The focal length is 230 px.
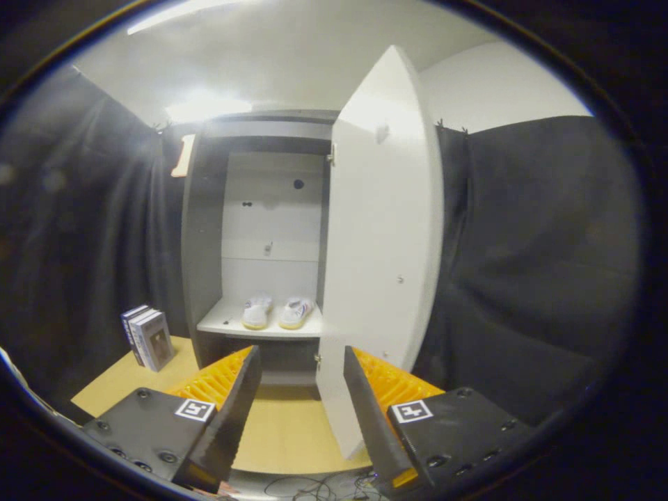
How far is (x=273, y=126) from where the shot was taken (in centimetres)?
48.9

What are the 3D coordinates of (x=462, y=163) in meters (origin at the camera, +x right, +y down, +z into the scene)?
(0.699, -0.539, 1.002)

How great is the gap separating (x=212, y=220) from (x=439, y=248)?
2.121ft

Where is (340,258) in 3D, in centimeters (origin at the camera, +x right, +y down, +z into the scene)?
(1.3, 1.7, 43.3)

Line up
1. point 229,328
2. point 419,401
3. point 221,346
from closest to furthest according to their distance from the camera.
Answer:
point 419,401 < point 229,328 < point 221,346

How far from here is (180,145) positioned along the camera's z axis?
34.63 inches

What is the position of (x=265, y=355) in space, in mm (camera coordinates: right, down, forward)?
(-223, 402, 664)

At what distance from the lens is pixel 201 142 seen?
442 mm

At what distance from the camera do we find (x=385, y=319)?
0.792ft

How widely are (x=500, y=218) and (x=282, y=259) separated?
0.972 m

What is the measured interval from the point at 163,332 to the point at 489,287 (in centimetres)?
138.7

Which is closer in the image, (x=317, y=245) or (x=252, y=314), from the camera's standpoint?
(x=252, y=314)

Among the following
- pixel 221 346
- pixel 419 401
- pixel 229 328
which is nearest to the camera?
pixel 419 401

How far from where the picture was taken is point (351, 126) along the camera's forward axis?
15.24 inches

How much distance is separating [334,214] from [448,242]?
31.80 inches

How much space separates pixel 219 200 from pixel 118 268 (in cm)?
64.0

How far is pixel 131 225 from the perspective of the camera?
763mm

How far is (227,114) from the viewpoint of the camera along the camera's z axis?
17.53 inches

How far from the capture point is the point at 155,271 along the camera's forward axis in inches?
34.72

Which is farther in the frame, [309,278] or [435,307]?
[435,307]

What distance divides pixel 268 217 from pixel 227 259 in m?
0.223

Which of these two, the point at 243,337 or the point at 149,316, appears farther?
the point at 243,337

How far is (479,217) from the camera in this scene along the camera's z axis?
95.6 cm
